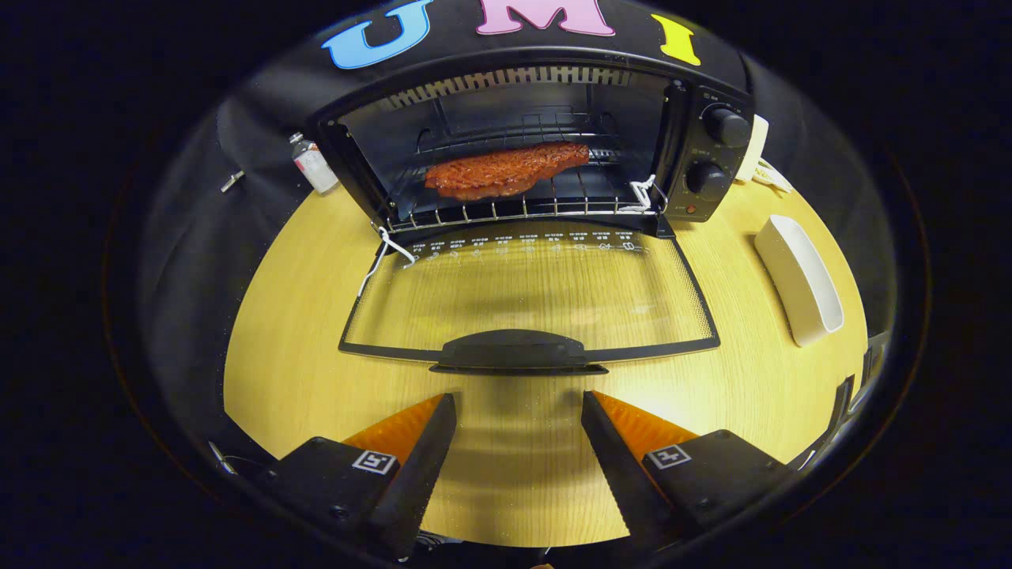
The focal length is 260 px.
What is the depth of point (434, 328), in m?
0.209
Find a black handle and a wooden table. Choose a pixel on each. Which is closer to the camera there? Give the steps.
Black handle: pixel (518, 353), depth ≈ 18.0 cm
Wooden table: pixel (300, 348), depth ≈ 23.9 cm
Compare the depths: 18.0 < 23.9
Closer: black handle
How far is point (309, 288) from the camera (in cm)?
28.2
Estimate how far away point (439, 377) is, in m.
0.185
